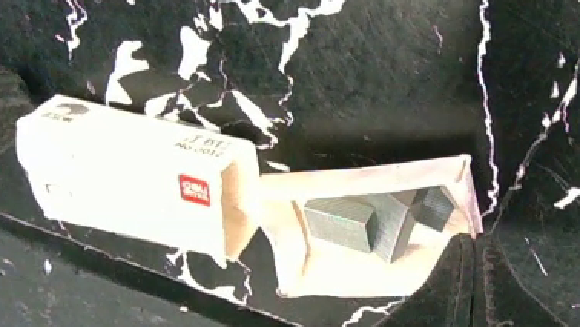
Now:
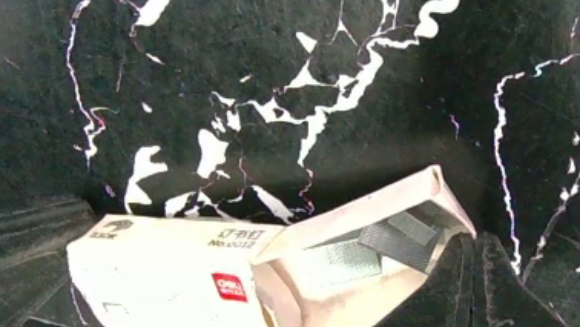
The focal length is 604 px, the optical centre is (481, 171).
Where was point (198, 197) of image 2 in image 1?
[178, 100]
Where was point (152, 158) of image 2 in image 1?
[134, 55]
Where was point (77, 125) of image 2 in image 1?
[60, 13]
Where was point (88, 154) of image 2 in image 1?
[70, 46]
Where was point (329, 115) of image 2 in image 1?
[312, 19]
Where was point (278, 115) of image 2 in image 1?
[261, 16]
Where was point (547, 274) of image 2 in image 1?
[524, 206]
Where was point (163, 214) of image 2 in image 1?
[141, 114]
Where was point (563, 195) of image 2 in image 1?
[545, 122]
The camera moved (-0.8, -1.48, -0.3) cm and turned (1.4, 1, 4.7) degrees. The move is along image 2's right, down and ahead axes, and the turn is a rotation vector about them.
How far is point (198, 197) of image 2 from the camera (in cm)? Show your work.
Same point in image 1: (178, 100)
Lens distortion: small
Without the rotation = (178, 100) rotated by (-1.4, -1, -4.7) degrees = (161, 140)
Disparity in y = 140 − 197 = -57 px
Pixels from centre = 140 − 171 = -31 px
Depth = (focal length × move down − pixels from centre × move ahead) / disparity = (604 × (-1.48) − (-31) × (-0.3)) / (-57) = (-893.92 − 9.3) / (-57) = -903.22 / (-57) = 15.8 cm
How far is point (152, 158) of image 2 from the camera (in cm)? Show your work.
Same point in image 1: (134, 55)
Lens distortion: small
Without the rotation = (134, 55) rotated by (-1.4, -1, -4.7) degrees = (113, 98)
Disparity in y = 98 − 158 = -60 px
Pixels from centre = 98 − 171 = -73 px
Depth = (focal length × move down − pixels from centre × move ahead) / disparity = (604 × (-1.48) − (-73) × (-0.3)) / (-60) = (-893.92 − 21.9) / (-60) = -915.82 / (-60) = 15.3 cm
